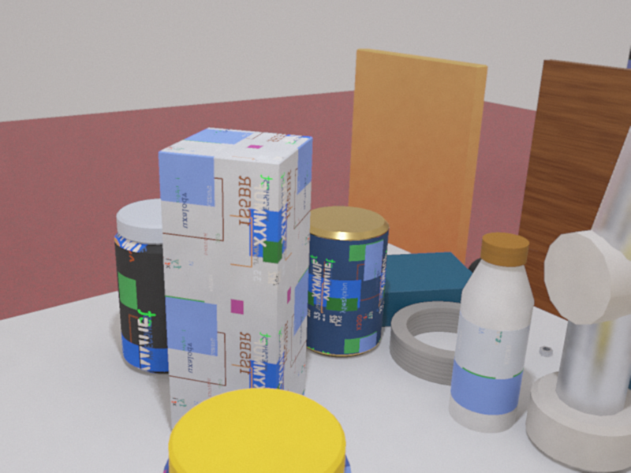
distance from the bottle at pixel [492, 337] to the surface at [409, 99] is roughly 1494 millimeters
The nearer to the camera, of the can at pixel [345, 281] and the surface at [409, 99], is the can at pixel [345, 281].
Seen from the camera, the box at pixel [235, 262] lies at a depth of 405 millimeters.
